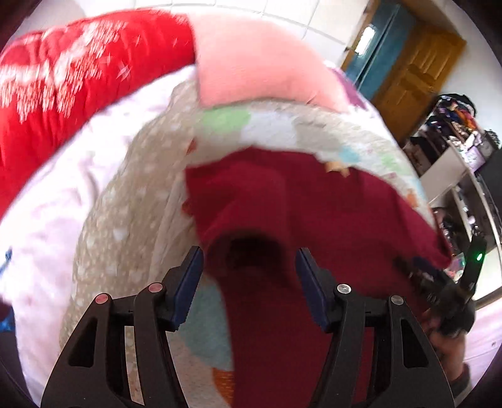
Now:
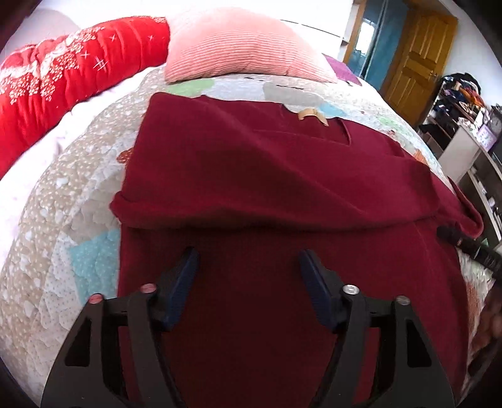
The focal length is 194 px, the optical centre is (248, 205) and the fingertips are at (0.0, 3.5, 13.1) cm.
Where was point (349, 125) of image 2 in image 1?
[363, 175]
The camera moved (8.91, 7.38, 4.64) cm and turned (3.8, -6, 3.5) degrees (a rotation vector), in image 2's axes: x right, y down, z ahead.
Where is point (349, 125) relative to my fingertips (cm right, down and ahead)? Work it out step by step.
Match in image 1: (363, 175)
Lens distortion: too large to triangulate
Depth ≈ 25.0 cm
Right of the camera ≈ 15.6 cm
Down from the camera ≈ -12.4 cm
Offset = (right, down, depth) - fingertips = (15.6, -12.4, 25.0) - (0.0, 3.5, 13.1) = (15.6, -15.9, 11.9) cm
Between the fingers? no
